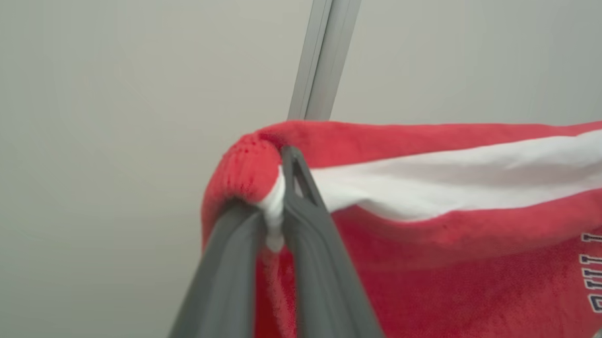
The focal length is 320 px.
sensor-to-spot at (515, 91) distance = 606 millimetres
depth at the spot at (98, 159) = 357 millimetres
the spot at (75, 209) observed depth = 370 millimetres
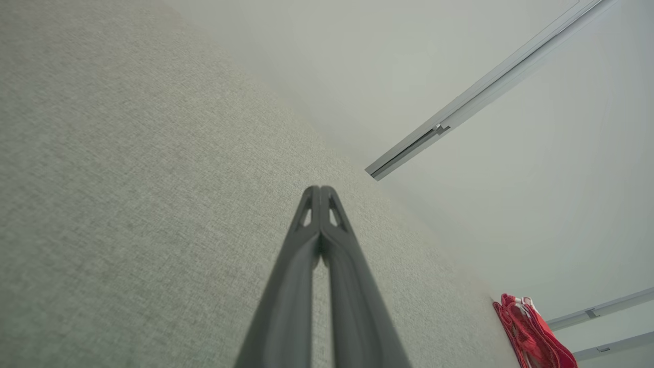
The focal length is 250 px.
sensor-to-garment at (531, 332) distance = 427 millimetres
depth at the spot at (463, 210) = 822 millimetres
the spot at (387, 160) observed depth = 759 millimetres
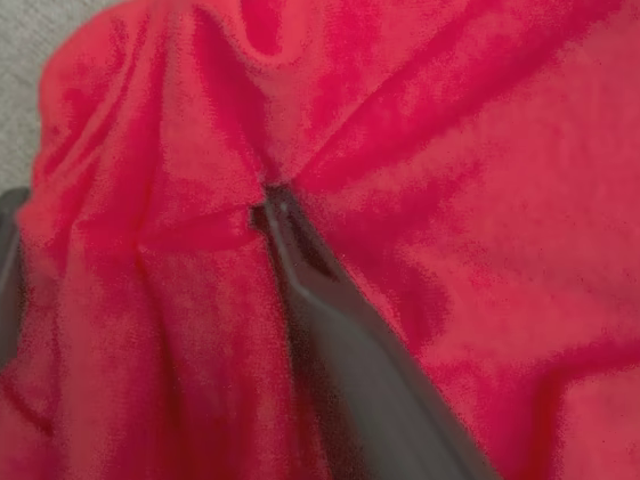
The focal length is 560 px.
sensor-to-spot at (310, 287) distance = 82 millimetres
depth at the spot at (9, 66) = 111 millimetres
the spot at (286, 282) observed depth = 84 millimetres
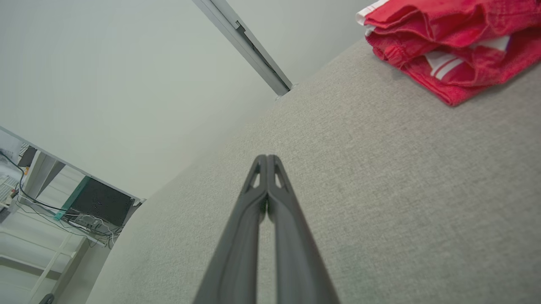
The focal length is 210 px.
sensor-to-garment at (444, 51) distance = 182 millimetres
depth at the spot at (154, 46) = 615 millimetres
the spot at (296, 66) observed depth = 658 millimetres
